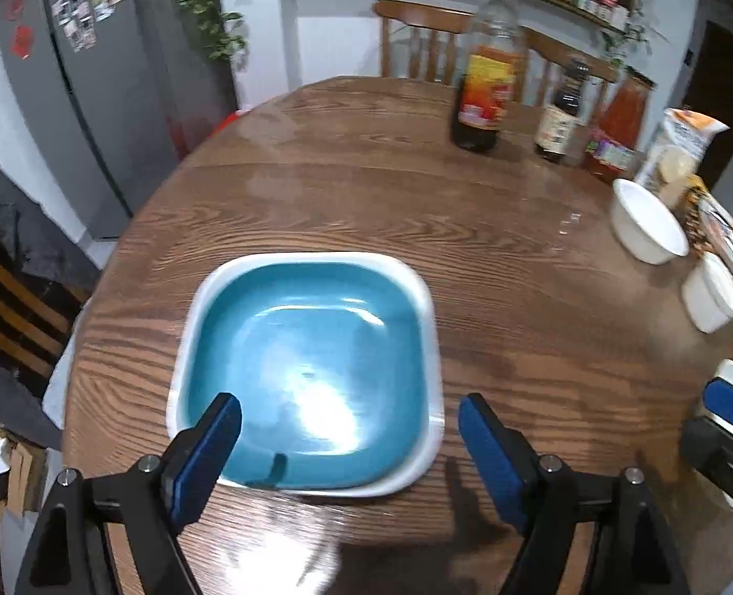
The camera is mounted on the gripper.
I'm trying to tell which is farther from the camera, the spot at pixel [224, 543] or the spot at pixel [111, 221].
The spot at pixel [111, 221]
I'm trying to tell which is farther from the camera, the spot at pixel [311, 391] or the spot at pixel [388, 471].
The spot at pixel [311, 391]
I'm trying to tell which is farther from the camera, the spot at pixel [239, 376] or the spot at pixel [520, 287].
The spot at pixel [520, 287]
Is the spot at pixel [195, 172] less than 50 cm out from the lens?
Yep
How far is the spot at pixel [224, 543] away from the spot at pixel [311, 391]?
10.9 cm
